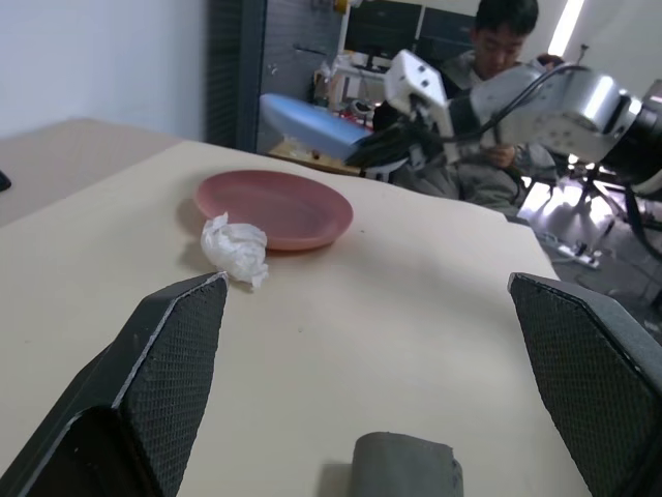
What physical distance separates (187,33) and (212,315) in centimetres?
107.9

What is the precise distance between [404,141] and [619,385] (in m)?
0.365

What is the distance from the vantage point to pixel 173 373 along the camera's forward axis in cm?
7.1

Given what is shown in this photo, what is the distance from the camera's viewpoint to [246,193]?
543mm

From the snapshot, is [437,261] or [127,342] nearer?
[127,342]

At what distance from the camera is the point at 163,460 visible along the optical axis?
0.065 m

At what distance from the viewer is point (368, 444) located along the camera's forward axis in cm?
22.2

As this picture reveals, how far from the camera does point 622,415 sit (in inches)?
2.49

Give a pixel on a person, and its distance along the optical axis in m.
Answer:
(507, 31), 1.086 m

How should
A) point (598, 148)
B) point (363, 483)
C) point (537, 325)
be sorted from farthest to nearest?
point (598, 148)
point (363, 483)
point (537, 325)

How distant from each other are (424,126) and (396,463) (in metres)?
0.297

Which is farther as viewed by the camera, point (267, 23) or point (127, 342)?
point (267, 23)

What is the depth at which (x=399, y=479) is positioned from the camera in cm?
20.2

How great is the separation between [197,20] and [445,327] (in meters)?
0.996

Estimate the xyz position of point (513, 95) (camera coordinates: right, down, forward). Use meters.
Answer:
(0.162, -0.139, 0.358)

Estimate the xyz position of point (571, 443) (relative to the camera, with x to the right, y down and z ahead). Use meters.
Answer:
(0.045, 0.036, 0.075)

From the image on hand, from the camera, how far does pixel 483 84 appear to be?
386 mm

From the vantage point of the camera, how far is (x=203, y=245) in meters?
0.373
